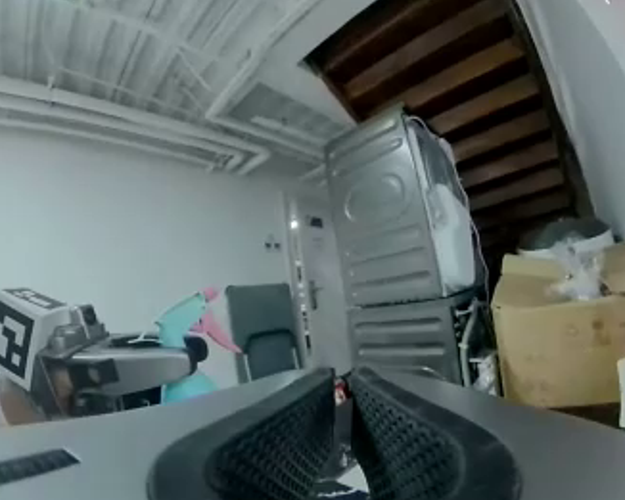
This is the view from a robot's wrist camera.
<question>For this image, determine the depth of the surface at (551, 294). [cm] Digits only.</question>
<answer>62</answer>
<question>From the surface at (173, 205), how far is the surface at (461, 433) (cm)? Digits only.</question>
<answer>264</answer>
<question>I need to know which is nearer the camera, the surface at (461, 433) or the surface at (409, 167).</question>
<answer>surface at (461, 433)</answer>
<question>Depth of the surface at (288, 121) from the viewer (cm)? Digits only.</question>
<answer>252</answer>
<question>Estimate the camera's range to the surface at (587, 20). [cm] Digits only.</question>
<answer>54</answer>
